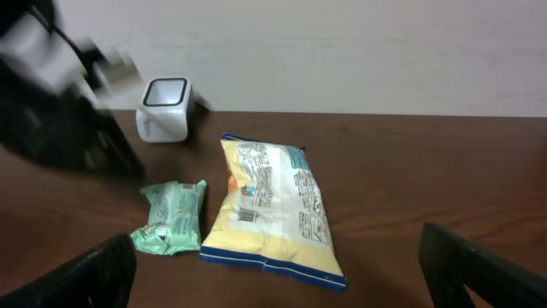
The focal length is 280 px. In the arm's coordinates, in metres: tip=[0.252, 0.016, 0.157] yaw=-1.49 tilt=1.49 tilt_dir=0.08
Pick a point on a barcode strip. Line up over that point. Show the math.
Barcode strip: at (245, 215)
Where the gripper would land: below the picture
Error right in the picture: about -0.026 m
Error up in the picture: about 0.138 m
Picture right, in the arm's axes = (cos(yaw), sin(yaw)) = (cos(-1.49), sin(-1.49)) = (0.081, -0.997)
Picture up, in the arm's axes = (-sin(yaw), cos(yaw)) = (0.997, 0.081)
Move = error right * picture right + error up * picture up = -0.026 * (0.081, -0.997) + 0.138 * (0.997, 0.081) = (0.135, 0.037) m
New position = tip + move = (0.252, 0.016) + (0.135, 0.037) = (0.387, 0.053) m
Distance to move = sqrt(0.135^2 + 0.037^2) = 0.140 m
Already lined up (within 0.02 m)? 0.140 >= 0.02, so no
